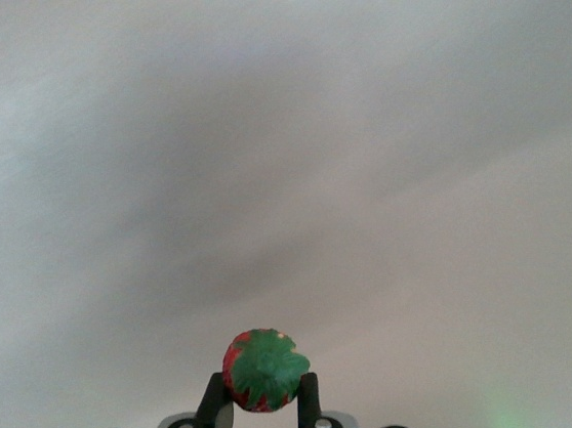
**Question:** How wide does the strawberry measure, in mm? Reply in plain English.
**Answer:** Best guess: 29 millimetres.

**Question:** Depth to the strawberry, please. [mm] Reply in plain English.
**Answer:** It's about 138 millimetres away.

